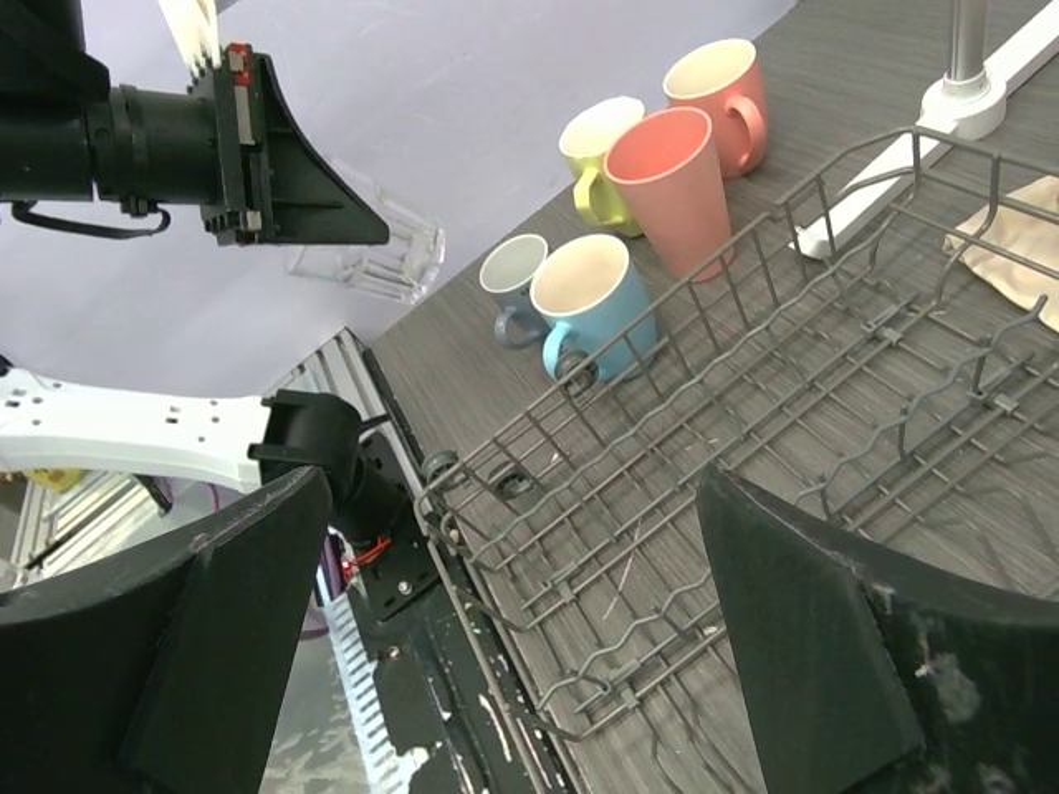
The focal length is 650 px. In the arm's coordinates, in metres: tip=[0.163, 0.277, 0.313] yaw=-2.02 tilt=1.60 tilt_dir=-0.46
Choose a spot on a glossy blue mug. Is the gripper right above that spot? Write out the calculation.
Glossy blue mug: at (601, 305)
Where the gripper would land: (766, 765)
Offset right in the picture ≈ -0.029 m
Offset up in the picture ≈ 0.280 m
Picture right, in the arm's axes = (cos(yaw), sin(yaw)) = (cos(-2.02), sin(-2.02)) = (-0.434, -0.901)
Picture up, in the arm's axes = (-sin(yaw), cos(yaw)) = (0.901, -0.434)
Move = offset right × picture right + offset up × picture up = -0.029 × (-0.434, -0.901) + 0.280 × (0.901, -0.434) = (0.265, -0.095) m
Goal = tip + move = (0.163, 0.277) + (0.265, -0.095) = (0.428, 0.182) m
Distance to move = √(0.265² + (-0.095)²) = 0.282 m
Lined up (within 0.02 m)? 0.282 ≥ 0.02, so no
